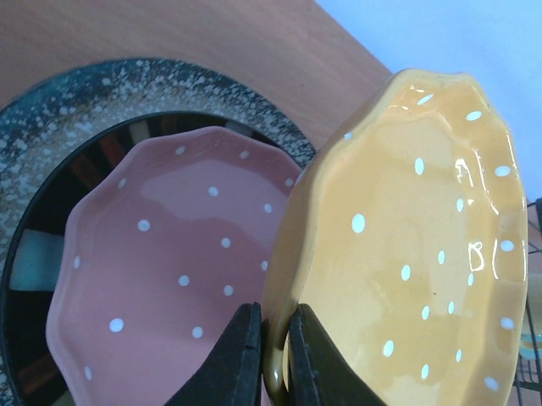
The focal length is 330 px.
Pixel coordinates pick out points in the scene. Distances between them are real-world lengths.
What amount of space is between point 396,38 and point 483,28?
0.343ft

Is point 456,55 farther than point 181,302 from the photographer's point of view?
Yes

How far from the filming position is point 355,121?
0.343 ft

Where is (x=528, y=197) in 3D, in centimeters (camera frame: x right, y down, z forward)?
(61.5, -1.6, 77.5)

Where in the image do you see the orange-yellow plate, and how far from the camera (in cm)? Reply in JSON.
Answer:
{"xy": [415, 254], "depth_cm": 15.2}

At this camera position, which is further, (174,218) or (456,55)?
(456,55)

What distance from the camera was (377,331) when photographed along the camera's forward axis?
13.8 centimetres

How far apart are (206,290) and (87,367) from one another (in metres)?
0.069

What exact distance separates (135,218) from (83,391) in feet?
0.271

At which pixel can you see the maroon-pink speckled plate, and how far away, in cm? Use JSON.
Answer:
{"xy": [169, 279], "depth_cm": 18.3}

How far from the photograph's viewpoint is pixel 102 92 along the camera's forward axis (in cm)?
20.9

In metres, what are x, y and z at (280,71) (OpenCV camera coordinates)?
(0.013, -0.137, 0.340)

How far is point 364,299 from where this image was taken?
0.437 feet

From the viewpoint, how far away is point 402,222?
146 mm

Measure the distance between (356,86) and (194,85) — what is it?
0.817 ft

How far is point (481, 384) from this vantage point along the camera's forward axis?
0.182 m

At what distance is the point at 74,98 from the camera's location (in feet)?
0.641

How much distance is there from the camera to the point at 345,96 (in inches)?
15.85

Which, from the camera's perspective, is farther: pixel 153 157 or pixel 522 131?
pixel 522 131

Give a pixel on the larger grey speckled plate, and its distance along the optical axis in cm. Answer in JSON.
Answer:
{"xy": [76, 101], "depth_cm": 19.7}
